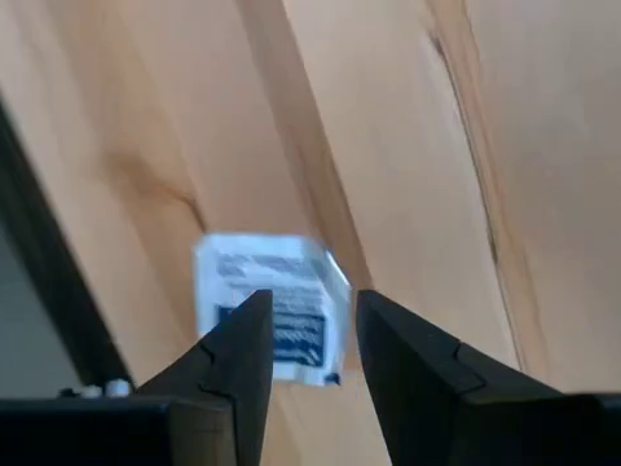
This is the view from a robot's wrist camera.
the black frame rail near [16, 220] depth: 15 centimetres
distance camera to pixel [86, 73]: 13 centimetres
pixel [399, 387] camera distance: 8 centimetres
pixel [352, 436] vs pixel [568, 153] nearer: Pixel [568, 153]
